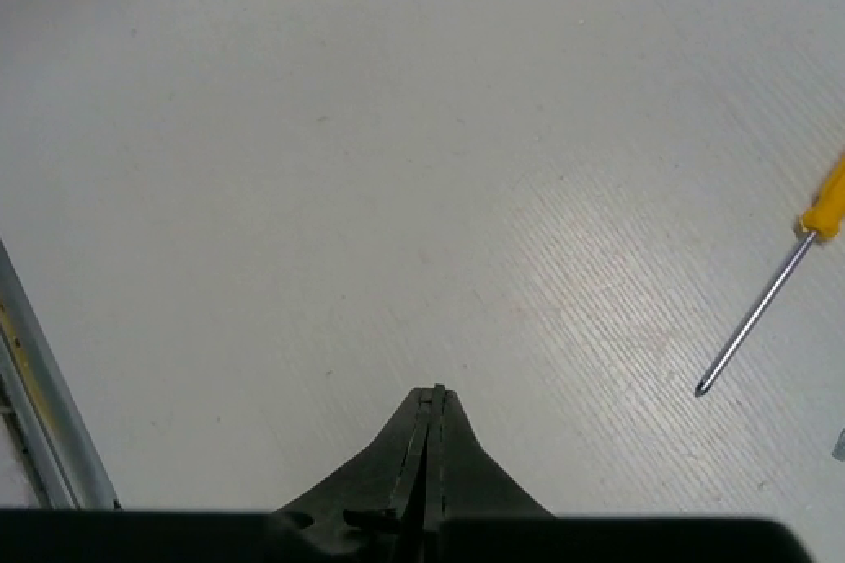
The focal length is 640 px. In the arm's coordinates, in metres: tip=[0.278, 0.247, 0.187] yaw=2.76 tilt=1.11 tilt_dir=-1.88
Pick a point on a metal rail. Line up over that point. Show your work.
Metal rail: at (12, 364)
Going straight down, the gripper lands at: (496, 442)
Gap right in the picture ≈ -0.281 m
Gap up in the picture ≈ 0.041 m
Picture right, in the arm's axes = (cos(yaw), sin(yaw)) = (cos(2.76), sin(2.76)) = (-0.928, 0.372)
Picture up, in the arm's axes = (-sin(yaw), cos(yaw)) = (-0.372, -0.928)
Move = gap right * picture right + gap up * picture up = -0.281 * (-0.928, 0.372) + 0.041 * (-0.372, -0.928) = (0.246, -0.143) m
Goal = tip + move = (0.278, 0.247) + (0.246, -0.143) = (0.524, 0.104) m
Distance to move = sqrt(0.246^2 + (-0.143)^2) = 0.285 m
Lined up already (within 0.02 m)? 0.285 >= 0.02, so no
